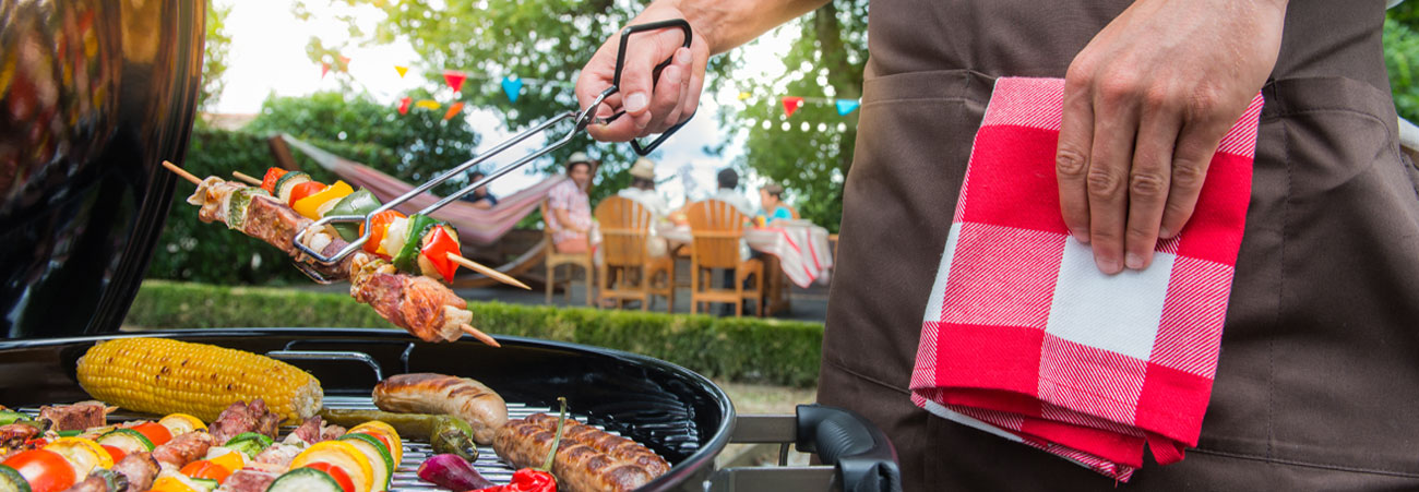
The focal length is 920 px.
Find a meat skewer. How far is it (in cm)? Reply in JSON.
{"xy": [359, 266], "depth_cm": 60.5}
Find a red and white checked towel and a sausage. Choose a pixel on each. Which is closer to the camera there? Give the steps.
Red and white checked towel: at (1076, 313), depth ≈ 53.2 cm
Sausage: at (605, 443), depth ≈ 59.4 cm
Comparison: 53.2 < 59.4
Answer: red and white checked towel
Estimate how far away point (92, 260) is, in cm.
68.4
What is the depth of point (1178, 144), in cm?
47.7
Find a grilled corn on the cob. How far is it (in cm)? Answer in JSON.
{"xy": [194, 378], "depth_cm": 66.9}
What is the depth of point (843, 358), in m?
0.72
